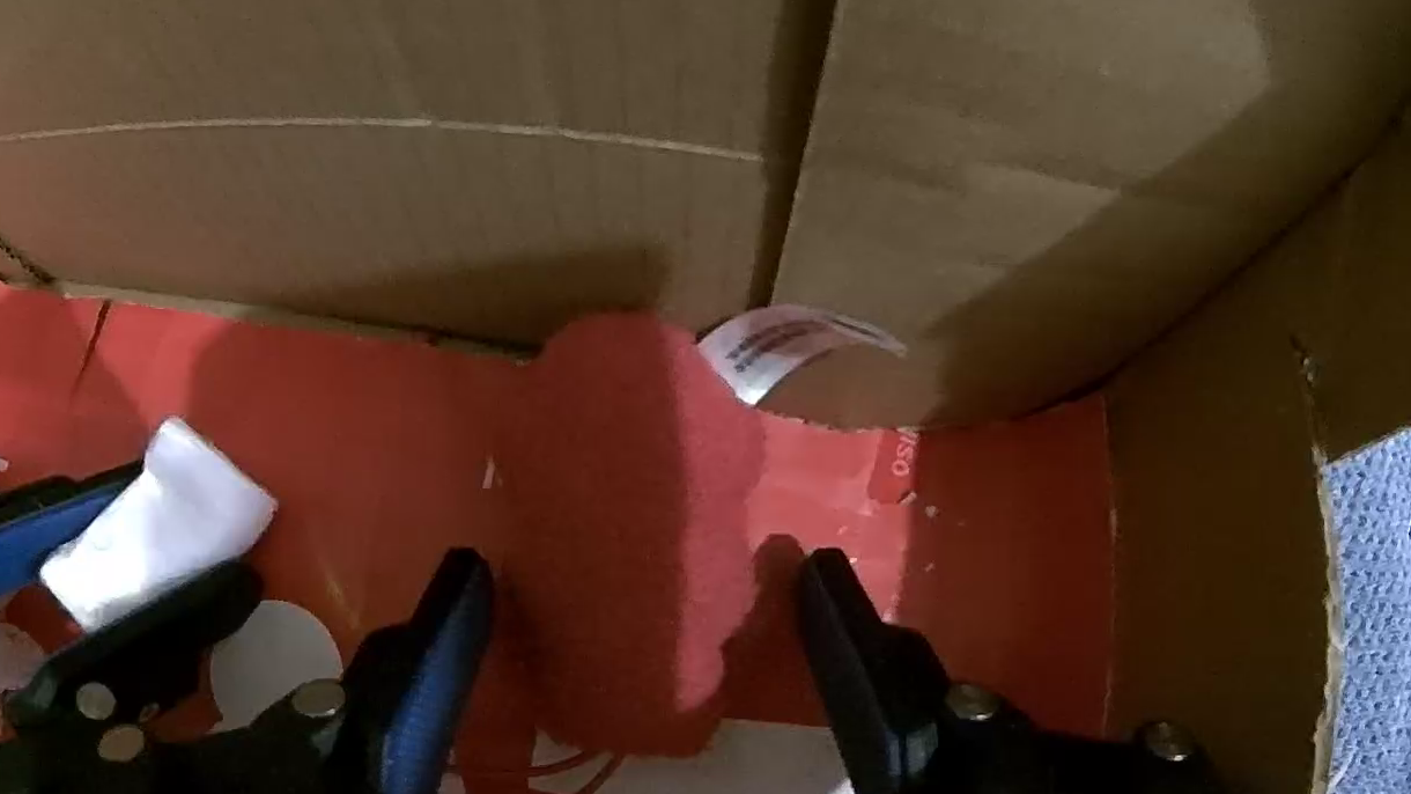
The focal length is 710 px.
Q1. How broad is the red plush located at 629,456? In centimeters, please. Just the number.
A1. 3.8

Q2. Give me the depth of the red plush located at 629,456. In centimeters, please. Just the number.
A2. 10.4

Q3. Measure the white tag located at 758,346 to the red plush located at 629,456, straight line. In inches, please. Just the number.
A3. 1.1

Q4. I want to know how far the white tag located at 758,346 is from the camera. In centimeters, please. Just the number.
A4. 11.0

